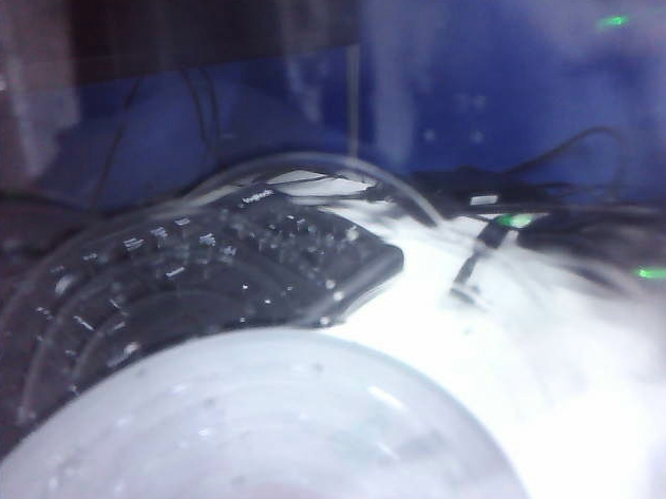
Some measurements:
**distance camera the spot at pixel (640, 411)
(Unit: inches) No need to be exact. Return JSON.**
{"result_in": 9}

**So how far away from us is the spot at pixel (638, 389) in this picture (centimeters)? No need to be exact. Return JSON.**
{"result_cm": 23}

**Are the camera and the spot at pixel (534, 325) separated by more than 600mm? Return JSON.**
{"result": false}

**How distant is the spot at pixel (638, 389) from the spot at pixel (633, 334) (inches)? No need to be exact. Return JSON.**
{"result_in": 2}

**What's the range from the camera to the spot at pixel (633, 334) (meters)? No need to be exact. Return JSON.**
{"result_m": 0.26}

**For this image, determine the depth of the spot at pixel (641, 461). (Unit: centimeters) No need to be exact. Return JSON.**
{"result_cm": 20}

